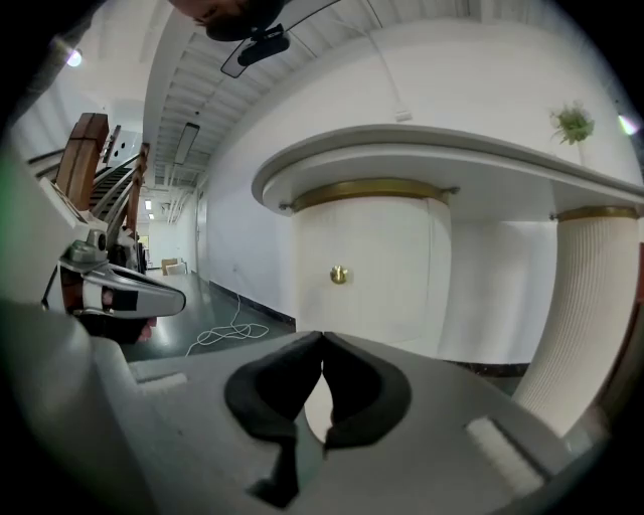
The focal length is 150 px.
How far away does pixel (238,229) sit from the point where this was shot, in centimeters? 152.4 centimeters
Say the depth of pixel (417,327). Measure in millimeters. 203 millimeters
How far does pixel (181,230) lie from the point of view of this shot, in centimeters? 411.5 centimeters
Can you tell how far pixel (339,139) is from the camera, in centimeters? 13.8 centimeters
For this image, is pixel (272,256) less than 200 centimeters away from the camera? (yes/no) yes
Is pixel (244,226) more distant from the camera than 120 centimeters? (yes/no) yes
